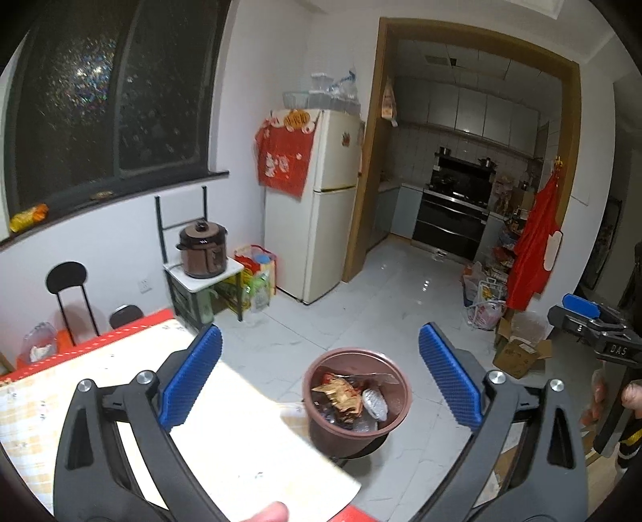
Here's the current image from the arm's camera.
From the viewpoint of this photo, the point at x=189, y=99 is 120 centimetres away.
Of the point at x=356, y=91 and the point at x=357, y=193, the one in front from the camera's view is the point at x=356, y=91.
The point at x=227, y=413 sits 37 centimetres from the camera.
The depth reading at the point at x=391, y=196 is 290 centimetres.
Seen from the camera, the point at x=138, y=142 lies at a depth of 104 centimetres.
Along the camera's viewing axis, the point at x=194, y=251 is 117 centimetres out.
